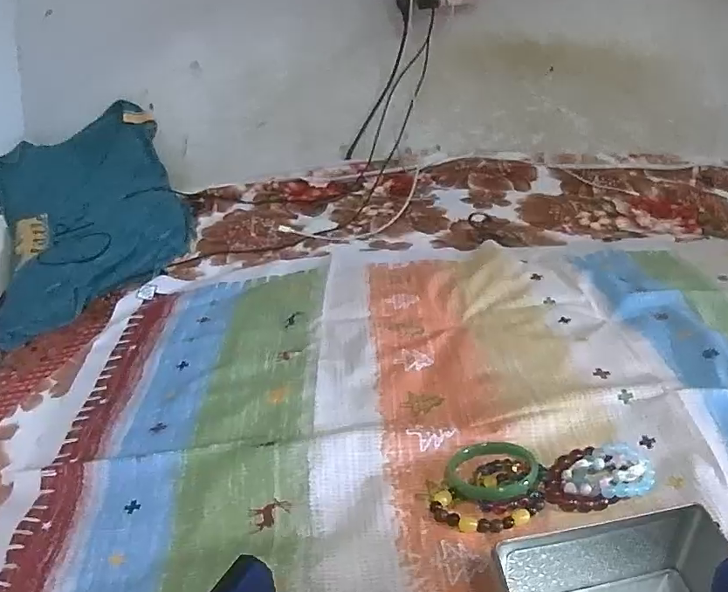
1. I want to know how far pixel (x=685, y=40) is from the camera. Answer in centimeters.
97.2
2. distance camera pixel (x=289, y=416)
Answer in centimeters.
49.9
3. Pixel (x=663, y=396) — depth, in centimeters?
45.0
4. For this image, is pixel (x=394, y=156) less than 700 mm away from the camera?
No
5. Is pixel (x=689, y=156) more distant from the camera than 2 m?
No
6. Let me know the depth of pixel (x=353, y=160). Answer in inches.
45.6
